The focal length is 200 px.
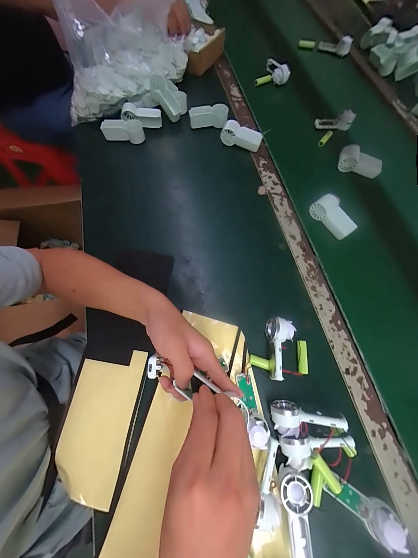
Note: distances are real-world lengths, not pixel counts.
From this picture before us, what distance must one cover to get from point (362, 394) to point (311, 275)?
20.7cm

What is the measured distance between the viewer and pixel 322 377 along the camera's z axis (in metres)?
0.315

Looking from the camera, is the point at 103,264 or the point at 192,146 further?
the point at 192,146

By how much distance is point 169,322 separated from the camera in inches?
9.30

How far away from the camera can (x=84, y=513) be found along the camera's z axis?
0.324 metres

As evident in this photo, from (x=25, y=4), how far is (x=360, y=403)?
1.065 metres

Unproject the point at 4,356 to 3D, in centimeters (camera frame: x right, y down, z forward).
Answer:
(-26.7, 10.1, 26.0)

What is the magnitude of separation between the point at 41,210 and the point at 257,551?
3.659ft

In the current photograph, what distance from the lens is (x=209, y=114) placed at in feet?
1.561

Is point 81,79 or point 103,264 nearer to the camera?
point 103,264

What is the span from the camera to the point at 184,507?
5.27 inches

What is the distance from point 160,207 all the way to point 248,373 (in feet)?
2.079

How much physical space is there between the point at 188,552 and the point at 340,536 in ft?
0.945

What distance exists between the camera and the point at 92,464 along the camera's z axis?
0.290 m

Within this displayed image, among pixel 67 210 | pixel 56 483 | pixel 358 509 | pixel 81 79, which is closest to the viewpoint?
pixel 358 509

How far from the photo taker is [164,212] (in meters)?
0.752

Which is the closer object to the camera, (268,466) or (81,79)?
(268,466)

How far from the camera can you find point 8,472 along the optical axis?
0.728ft

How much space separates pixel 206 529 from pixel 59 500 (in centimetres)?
32.9

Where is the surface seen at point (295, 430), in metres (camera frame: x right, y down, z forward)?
(0.120, 0.208, 0.273)

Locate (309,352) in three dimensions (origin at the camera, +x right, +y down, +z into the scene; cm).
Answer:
(16.6, 12.2, 32.9)

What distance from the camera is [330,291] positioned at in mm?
379

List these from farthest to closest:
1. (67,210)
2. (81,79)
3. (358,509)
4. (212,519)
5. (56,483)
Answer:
1. (67,210)
2. (81,79)
3. (56,483)
4. (358,509)
5. (212,519)
